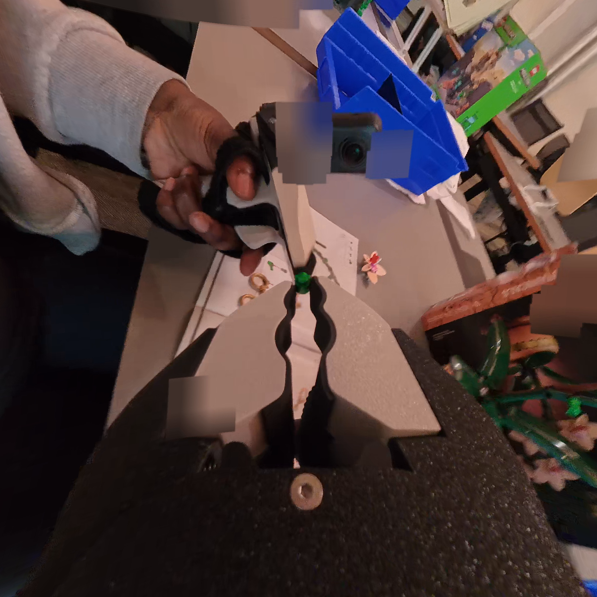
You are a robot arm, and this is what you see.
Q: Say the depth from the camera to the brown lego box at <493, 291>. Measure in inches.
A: 13.1 inches.
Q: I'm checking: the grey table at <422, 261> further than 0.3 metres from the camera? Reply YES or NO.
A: YES.
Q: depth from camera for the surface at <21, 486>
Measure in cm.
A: 23.1 centimetres.
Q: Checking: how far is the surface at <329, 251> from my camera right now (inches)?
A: 14.1 inches.
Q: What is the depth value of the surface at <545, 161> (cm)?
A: 247.8 centimetres.
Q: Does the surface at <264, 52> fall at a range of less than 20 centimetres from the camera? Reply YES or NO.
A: NO.
